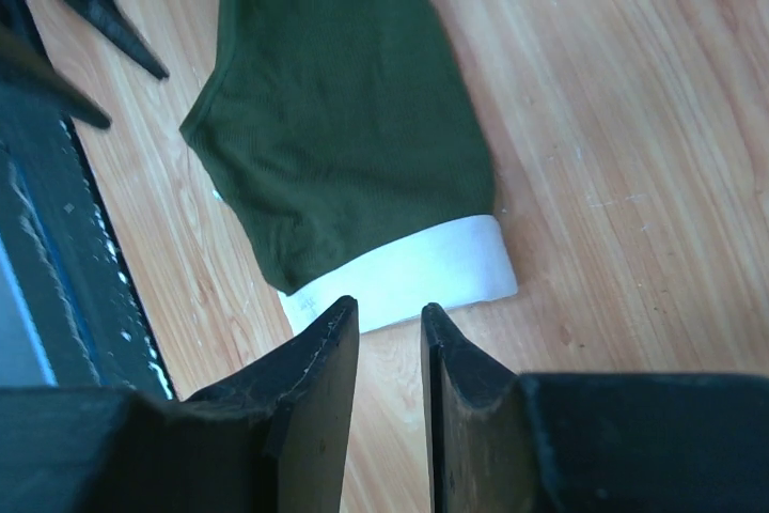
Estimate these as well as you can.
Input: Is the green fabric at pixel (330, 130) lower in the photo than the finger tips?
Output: No.
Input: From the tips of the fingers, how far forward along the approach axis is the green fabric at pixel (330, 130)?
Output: Roughly 11.6 cm.
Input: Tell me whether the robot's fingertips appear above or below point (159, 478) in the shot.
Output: The robot's fingertips appear above point (159, 478) in the shot.
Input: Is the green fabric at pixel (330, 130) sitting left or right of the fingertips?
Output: Left for the green fabric at pixel (330, 130).
